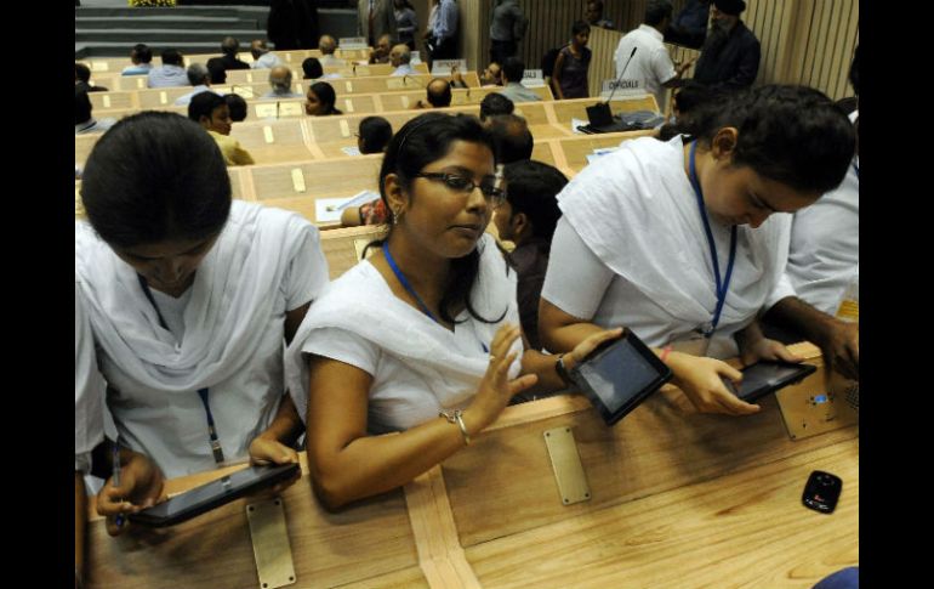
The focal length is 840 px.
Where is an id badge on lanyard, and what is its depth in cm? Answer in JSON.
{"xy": [721, 284], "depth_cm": 124.1}
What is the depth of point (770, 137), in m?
1.068
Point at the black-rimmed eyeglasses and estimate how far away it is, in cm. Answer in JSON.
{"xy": [470, 185], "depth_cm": 104.1}
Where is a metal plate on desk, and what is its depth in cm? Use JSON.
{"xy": [567, 465], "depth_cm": 108.1}
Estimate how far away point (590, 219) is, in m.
1.222
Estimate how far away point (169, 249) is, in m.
0.933
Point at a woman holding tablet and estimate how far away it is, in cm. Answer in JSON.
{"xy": [188, 301], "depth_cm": 105.9}
